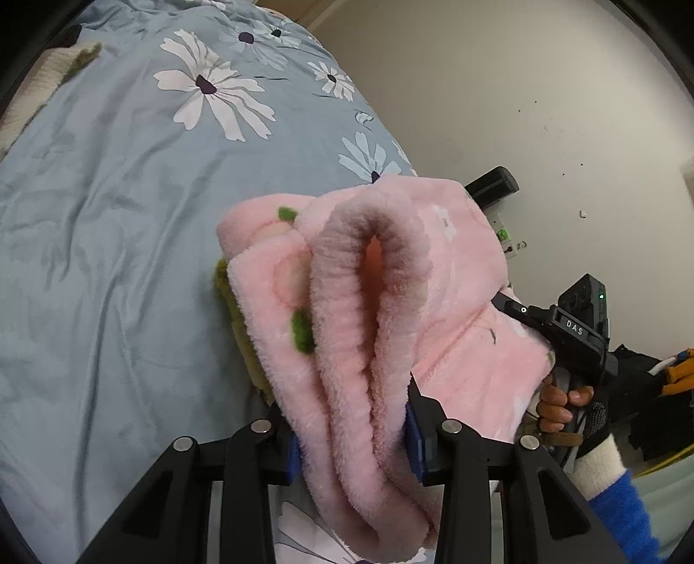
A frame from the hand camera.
<question>what depth is the spot at (476,119) at
A: 42.0 inches
B: 21.9 inches</question>
<answer>A</answer>
<question>what depth is the spot at (514,289) at
A: 46.8 inches
B: 30.1 inches</question>
<answer>A</answer>
<question>what depth is the spot at (303,411) at
A: 4.6 inches
B: 3.2 inches</question>
<answer>B</answer>
